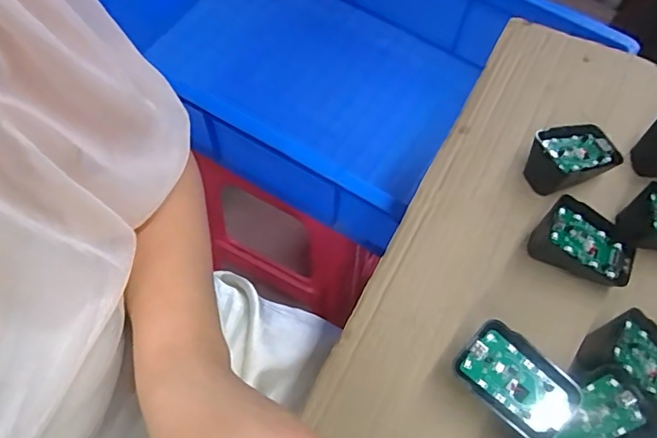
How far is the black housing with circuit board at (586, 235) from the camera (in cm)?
36.3
